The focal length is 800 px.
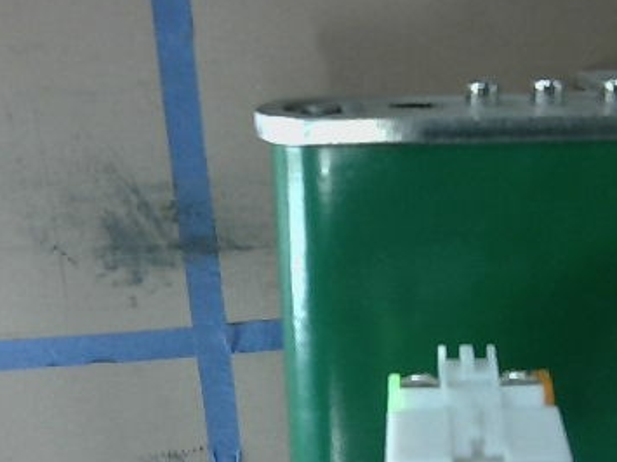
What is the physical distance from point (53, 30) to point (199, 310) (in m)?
0.09

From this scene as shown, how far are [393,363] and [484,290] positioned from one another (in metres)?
0.03

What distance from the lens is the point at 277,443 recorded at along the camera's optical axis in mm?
266

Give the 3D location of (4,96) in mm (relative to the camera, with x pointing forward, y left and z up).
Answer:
(235, 84, 37)

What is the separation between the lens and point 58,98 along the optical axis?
0.23 m

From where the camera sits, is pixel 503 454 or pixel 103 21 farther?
pixel 103 21

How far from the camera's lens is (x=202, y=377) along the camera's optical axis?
0.851 feet

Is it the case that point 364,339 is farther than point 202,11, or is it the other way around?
point 202,11

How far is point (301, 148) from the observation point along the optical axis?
163 millimetres

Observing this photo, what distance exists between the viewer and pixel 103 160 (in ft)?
0.79

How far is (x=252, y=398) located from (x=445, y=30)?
0.423 feet

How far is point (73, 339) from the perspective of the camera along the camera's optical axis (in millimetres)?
257

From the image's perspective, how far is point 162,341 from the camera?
0.26 m

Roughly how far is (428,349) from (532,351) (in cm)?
2.4

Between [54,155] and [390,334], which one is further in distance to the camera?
[54,155]

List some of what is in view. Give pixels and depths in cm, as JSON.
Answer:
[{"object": "button", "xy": [475, 454], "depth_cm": 12.8}]

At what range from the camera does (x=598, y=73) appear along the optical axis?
22.0cm

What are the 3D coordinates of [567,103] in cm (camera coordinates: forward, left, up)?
(17.1, -5.7, 2.8)
